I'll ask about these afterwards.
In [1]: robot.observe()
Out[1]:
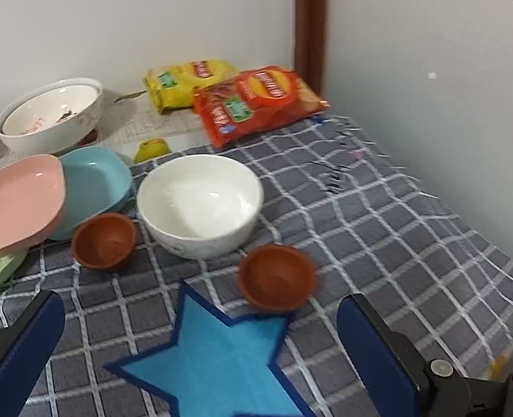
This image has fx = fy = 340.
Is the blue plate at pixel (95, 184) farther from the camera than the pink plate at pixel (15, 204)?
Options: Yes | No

Yes

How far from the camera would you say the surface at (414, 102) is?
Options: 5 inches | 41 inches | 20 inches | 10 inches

20 inches

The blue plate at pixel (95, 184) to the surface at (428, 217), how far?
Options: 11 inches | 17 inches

17 inches

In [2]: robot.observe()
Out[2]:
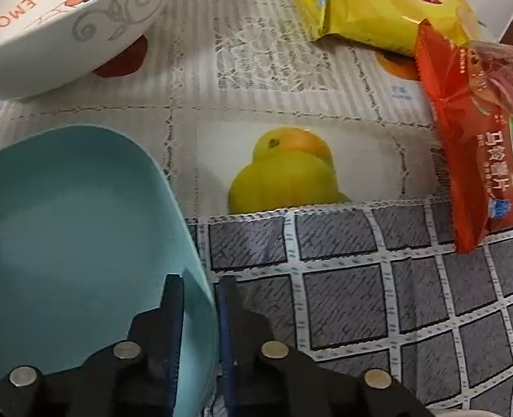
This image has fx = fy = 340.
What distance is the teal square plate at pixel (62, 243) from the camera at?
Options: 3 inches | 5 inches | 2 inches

5 inches

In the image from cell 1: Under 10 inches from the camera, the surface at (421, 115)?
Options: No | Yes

No

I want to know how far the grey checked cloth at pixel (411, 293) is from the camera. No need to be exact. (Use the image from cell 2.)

6 inches.

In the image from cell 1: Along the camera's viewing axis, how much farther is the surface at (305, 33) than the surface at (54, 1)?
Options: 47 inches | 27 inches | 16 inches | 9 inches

9 inches

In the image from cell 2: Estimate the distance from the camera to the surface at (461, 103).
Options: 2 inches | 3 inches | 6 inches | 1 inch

6 inches

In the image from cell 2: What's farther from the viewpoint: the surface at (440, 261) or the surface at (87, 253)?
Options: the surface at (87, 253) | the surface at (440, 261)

the surface at (440, 261)

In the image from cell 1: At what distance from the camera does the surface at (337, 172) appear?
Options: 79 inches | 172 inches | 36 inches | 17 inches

17 inches

